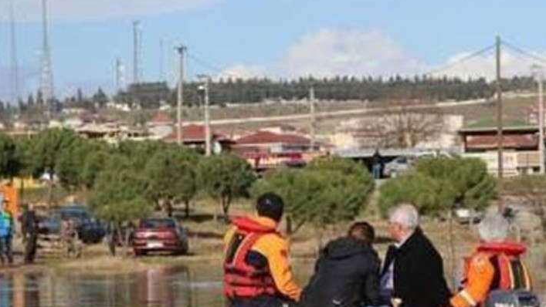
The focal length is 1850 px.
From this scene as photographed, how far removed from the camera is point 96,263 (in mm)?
48469

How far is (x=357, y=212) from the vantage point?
6181 cm

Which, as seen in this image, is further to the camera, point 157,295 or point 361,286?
point 157,295

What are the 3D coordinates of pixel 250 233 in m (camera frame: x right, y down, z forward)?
(-0.22, 0.78, 18.12)

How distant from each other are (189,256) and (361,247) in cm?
3713

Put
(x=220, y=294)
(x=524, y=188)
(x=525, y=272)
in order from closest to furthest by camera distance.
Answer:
(x=525, y=272) → (x=220, y=294) → (x=524, y=188)

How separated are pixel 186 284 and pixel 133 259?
1256 cm

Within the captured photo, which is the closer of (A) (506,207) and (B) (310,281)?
(B) (310,281)

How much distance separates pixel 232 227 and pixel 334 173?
43742 mm

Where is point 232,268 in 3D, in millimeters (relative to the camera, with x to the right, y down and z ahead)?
(-396, 1139, 18303)

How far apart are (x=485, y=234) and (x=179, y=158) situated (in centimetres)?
6001

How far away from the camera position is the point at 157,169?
73.9 metres

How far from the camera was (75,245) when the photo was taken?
54.2m

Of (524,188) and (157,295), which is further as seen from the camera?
(524,188)

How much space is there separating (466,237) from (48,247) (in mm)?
16106

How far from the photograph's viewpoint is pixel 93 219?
6337 centimetres

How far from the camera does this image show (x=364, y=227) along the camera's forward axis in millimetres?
18091

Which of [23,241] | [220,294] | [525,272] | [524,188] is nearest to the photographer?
[525,272]

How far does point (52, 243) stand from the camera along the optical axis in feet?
188

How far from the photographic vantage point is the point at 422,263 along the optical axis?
17.6 metres

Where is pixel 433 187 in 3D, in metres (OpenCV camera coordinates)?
(5.53, 1.18, 63.67)

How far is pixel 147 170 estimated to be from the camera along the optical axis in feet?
238

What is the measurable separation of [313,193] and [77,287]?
22.2 metres
